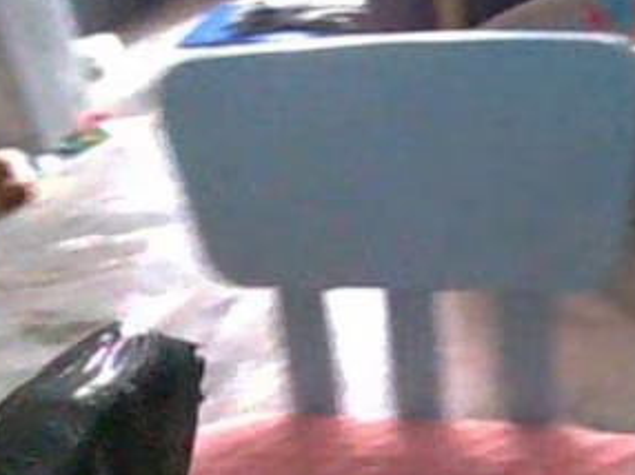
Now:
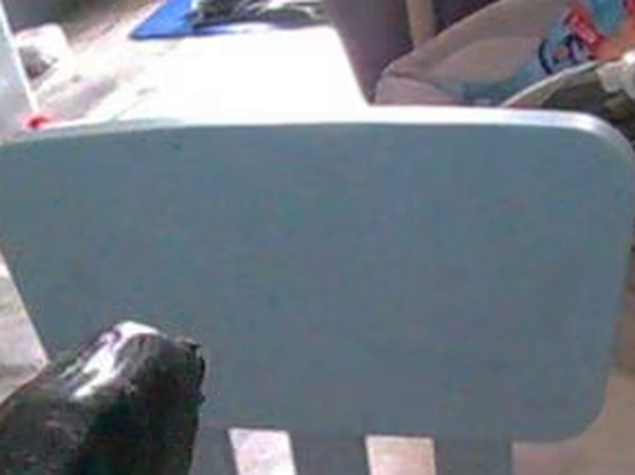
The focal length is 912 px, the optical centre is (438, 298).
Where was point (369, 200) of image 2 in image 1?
[450, 100]
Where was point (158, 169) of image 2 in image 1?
[292, 80]
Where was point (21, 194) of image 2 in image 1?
[185, 101]
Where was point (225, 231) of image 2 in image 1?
[340, 127]
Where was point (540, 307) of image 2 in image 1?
[576, 180]
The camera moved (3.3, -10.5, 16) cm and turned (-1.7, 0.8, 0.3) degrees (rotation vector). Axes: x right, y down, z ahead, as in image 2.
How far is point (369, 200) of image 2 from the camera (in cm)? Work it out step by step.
Same point in image 1: (450, 100)
Lens distortion: small
Corrected for the turn = (450, 100) rotated by (1.7, -0.8, -0.3) degrees = (436, 71)
Parallax in y = 71 - 200 = -129 px
Pixels from centre = 71 - 298 = -227 px
Depth = (focal length * move down - pixels from centre * move ahead) / parallax = (912 * (-10.5) - (-227) * 16) / (-129) = (-9576 - (-3632)) / (-129) = -5944 / (-129) = 46.1 cm
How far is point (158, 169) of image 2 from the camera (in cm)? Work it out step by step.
Same point in image 1: (292, 80)
Lens distortion: small
Corrected for the turn = (292, 80) rotated by (1.7, -0.8, -0.3) degrees = (277, 51)
Parallax in x = 277 - 158 = 119 px
Pixels from centre = 277 - 438 = -161 px
Depth = (focal length * move right - pixels from centre * move ahead) / parallax = (912 * 3.3 - (-161) * 16) / 119 = (3009.6 - (-2576)) / 119 = 5585.6 / 119 = 46.9 cm
